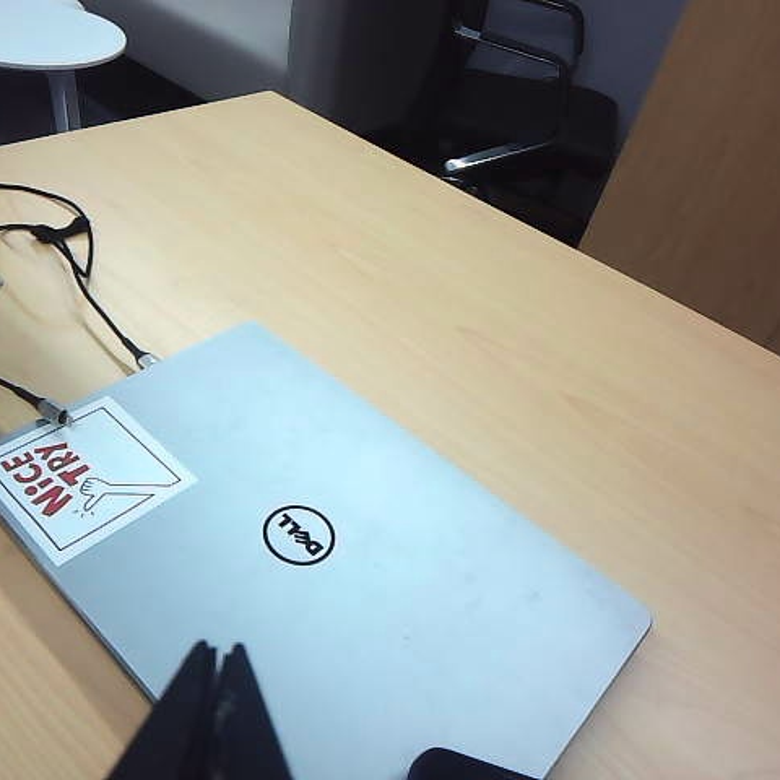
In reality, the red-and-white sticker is 9 cm wide.
